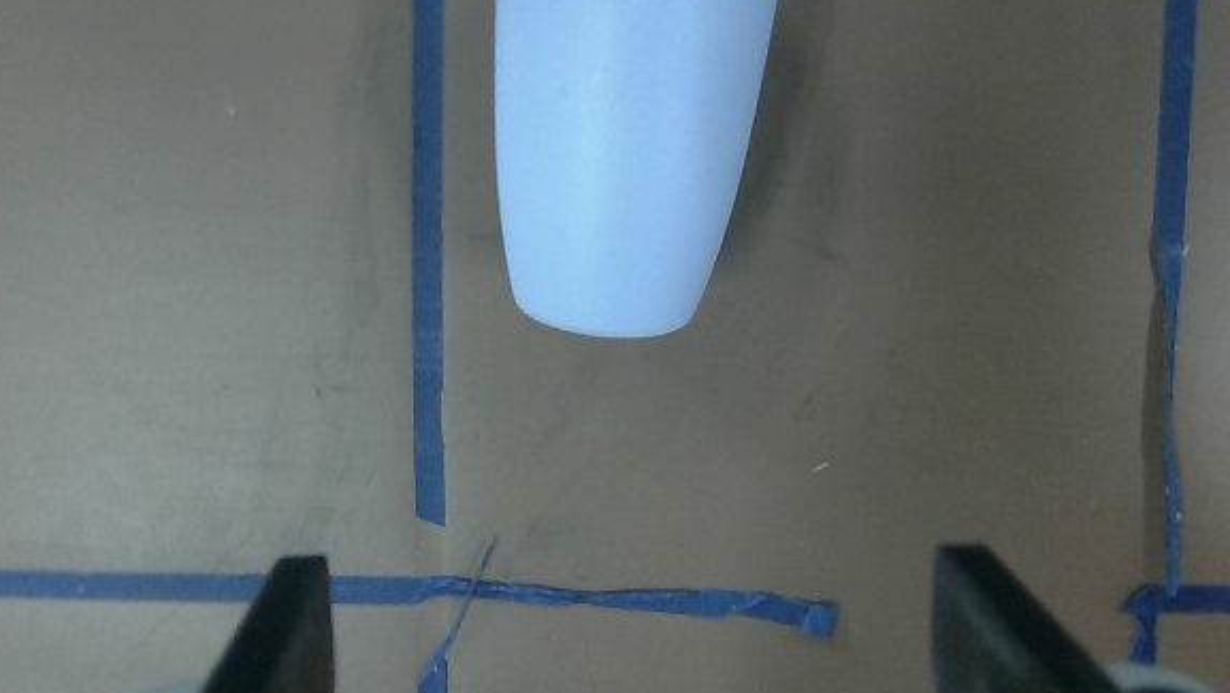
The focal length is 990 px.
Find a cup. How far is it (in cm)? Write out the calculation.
Pixel: (629, 30)
Endpoints: (496, 121), (746, 143)
Span in the image = sqrt((746 - 496)^2 + (143 - 121)^2) = 251 px
Real span: about 6.8 cm
Depth = focal length * real span / span in the image = 990 * 6.8 / 251 = 26.8 cm
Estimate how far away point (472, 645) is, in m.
0.336
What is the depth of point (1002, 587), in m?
0.129
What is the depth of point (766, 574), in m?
0.331
